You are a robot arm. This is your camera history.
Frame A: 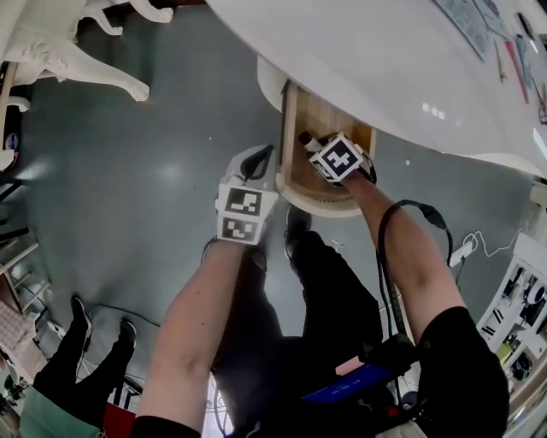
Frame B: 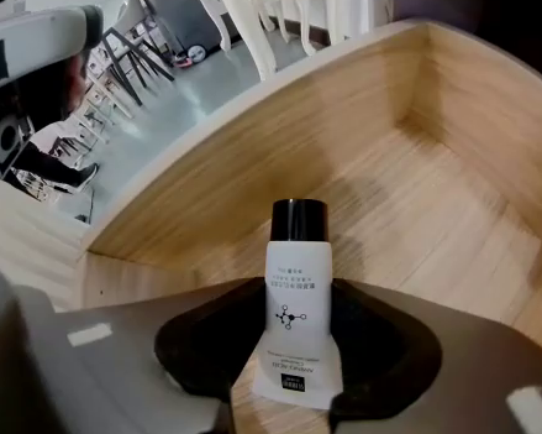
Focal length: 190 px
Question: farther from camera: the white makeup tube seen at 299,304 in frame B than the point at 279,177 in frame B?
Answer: Nope

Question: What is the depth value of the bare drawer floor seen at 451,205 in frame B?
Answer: Around 111mm

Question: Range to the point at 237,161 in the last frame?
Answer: Around 101mm

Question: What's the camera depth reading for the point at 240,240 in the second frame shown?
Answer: Around 177mm

